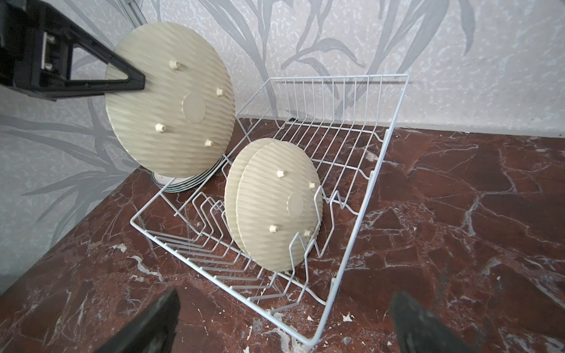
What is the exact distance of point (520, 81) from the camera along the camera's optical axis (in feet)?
1.258

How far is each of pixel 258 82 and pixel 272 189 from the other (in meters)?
0.459

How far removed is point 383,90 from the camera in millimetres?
498

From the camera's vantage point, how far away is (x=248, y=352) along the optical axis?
290 millimetres

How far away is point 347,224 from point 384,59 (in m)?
0.339

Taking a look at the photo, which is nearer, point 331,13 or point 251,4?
point 331,13

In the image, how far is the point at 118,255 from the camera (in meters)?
0.461

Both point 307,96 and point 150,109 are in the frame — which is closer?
point 150,109

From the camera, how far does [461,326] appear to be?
0.251 m

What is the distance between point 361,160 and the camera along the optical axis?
45.1 centimetres

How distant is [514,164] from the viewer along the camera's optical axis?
14.31 inches

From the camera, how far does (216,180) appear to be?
0.539 m

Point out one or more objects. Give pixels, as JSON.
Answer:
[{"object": "white wire dish rack", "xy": [357, 216]}]

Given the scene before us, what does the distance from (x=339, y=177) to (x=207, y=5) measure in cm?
52.8

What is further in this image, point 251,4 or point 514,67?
point 251,4

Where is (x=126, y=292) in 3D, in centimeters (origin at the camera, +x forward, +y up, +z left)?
(39.8, -20.3, 29.3)

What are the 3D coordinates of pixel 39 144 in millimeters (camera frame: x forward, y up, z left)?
(548, 77, 625)

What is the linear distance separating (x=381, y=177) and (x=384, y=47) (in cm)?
25.2
